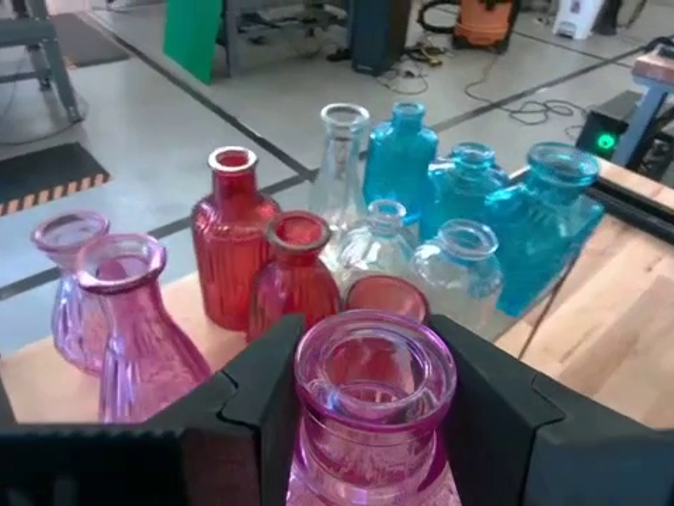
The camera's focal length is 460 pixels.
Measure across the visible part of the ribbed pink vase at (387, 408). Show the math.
True size ~ 2.6 cm
Edge pixels: (302, 408), (448, 408)
Size in pixels = 448 - 302 = 146 px
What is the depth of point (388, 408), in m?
0.077
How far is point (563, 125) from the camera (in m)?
3.175
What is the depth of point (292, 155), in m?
2.603
